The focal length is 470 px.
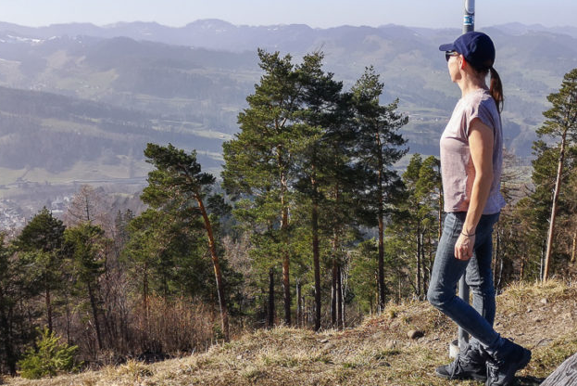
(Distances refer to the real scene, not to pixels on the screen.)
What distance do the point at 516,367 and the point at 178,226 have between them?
18593mm

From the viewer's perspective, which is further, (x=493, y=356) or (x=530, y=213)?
(x=530, y=213)

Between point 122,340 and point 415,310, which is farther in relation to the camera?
point 122,340

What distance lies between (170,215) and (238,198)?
6.18m

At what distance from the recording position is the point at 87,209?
3733 centimetres

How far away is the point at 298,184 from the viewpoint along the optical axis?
18.7 metres

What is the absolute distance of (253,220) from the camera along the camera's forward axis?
20809 millimetres

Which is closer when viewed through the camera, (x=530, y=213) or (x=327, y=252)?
(x=327, y=252)

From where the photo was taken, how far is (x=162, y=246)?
23.9 m

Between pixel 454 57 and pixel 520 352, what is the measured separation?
2.64 meters

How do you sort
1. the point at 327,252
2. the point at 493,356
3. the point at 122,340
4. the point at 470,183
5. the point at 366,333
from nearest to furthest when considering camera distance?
the point at 470,183
the point at 493,356
the point at 366,333
the point at 327,252
the point at 122,340

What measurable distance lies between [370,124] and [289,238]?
20.4 feet

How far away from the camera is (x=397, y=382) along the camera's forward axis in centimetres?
488

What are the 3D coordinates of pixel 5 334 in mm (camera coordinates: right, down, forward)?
(-13888, 6940, 23722)

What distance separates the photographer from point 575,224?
32327mm

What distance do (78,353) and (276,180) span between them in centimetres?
1628

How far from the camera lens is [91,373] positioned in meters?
8.33

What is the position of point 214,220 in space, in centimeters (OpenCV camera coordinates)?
(-398, 148, 2565)

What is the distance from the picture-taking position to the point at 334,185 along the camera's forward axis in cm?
2005

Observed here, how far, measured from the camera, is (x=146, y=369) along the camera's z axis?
21.7 feet

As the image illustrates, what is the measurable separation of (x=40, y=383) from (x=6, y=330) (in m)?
15.9

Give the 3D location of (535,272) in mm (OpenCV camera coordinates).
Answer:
(19282, 6179, 36135)

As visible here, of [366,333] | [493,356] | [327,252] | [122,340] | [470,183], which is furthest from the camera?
[122,340]
